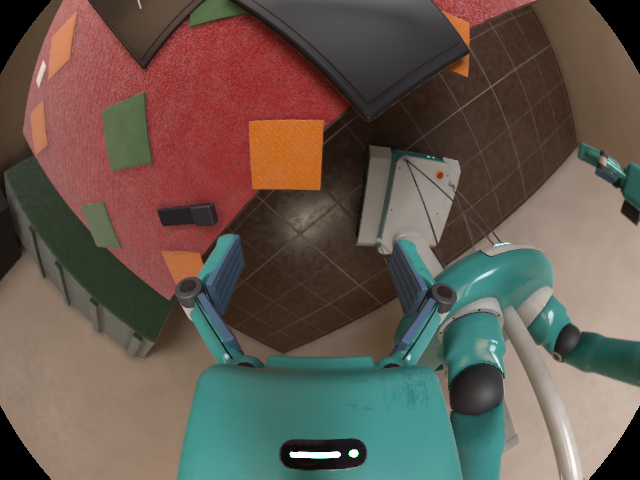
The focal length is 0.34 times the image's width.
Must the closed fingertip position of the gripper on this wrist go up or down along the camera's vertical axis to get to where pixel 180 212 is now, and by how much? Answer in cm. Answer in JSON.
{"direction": "up", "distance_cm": 6.7}

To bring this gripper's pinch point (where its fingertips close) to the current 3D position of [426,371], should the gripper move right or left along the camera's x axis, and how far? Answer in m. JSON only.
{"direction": "right", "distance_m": 0.032}

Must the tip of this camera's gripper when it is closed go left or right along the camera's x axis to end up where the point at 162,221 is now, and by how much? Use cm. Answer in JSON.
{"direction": "left", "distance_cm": 36.3}

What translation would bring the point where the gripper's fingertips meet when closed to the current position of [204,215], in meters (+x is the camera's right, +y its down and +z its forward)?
(-0.232, -0.057, 0.259)

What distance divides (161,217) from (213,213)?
0.148 meters

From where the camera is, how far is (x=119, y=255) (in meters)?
0.477

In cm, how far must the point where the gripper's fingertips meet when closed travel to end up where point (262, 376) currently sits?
9.4

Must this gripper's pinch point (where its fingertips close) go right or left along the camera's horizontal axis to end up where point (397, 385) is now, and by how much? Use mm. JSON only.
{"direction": "right", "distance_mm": 22}

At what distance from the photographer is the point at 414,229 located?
3.379ft

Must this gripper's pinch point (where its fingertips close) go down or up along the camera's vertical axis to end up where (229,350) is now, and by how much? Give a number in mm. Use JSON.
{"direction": "down", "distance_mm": 34}

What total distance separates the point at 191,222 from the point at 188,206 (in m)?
0.038

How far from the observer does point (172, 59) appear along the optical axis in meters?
0.231

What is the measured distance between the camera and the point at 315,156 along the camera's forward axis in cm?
35.3

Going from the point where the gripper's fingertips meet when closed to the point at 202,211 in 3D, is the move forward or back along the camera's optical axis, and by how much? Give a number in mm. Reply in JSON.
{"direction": "forward", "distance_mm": 254}

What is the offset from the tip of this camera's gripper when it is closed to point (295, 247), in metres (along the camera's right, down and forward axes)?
(-0.151, 0.039, 1.213)

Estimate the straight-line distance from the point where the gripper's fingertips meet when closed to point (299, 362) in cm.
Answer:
8.5

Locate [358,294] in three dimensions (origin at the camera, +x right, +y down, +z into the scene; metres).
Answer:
(0.293, 0.415, 1.601)

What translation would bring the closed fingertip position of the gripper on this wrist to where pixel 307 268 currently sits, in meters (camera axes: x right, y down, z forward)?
(-0.082, 0.183, 1.310)

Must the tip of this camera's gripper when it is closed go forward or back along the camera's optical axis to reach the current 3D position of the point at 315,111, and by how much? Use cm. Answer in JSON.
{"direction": "forward", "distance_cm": 17.8}

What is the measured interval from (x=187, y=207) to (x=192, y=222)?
0.036 metres
